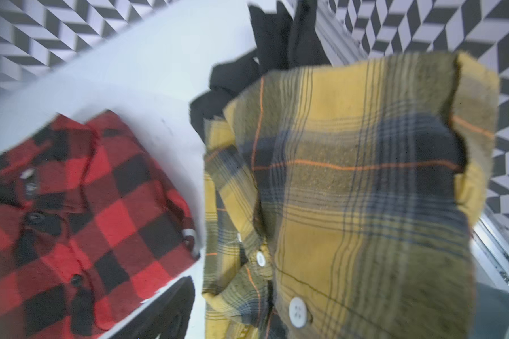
In the picture, is the yellow plaid shirt located at <341, 125> further left or further right than the red plaid shirt located at <91, 216>?
right
gripper goes 6 centimetres forward, fingertips past the yellow plaid shirt located at <341, 125>?
yes
in the photo, does the red plaid shirt located at <91, 216> have to go down or up to get to the yellow plaid shirt located at <341, 125>?
up
Would carrying the red plaid shirt located at <91, 216> to the yellow plaid shirt located at <341, 125> move it farther from the camera or closer to the camera?
closer
